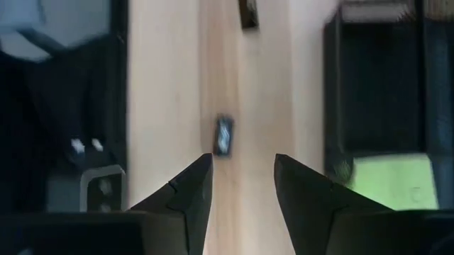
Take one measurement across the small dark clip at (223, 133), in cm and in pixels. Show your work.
Real size ≈ 3.4 cm
Edges: (221, 156), (225, 114)
Apparent size = √((225 − 221)² + (156 − 114)²) = 42 px
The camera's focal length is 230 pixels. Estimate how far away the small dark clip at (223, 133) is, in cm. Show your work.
Distance from the camera = focal length × real size / apparent size = 230 × 3.4 / 42 = 18.6 cm
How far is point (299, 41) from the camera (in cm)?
18.5
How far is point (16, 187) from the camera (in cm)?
19.5
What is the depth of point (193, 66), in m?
0.193
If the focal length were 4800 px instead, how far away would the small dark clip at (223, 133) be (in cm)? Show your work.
Distance from the camera = focal length × real size / apparent size = 4800 × 3.4 / 42 = 388.6 cm
